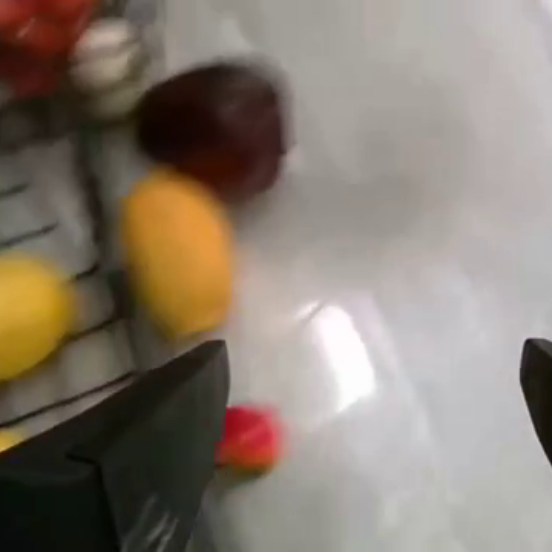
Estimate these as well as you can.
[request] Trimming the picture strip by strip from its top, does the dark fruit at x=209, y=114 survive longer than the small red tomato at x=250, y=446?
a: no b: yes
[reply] a: no
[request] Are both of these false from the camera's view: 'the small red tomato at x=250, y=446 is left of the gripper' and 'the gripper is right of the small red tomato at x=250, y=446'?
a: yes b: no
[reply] b: no
